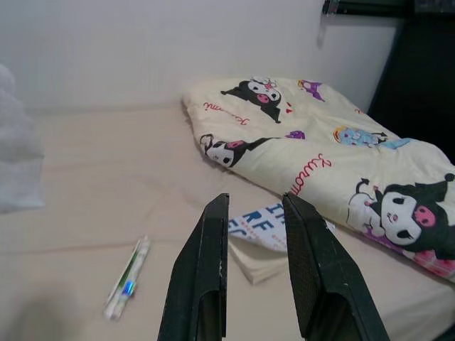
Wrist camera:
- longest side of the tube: 146 mm
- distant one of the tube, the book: the book
